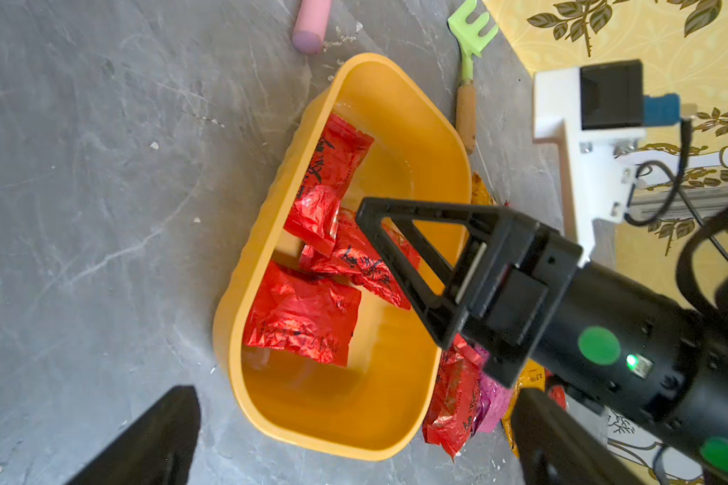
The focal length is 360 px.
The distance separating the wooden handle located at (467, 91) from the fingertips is 40.4 cm.
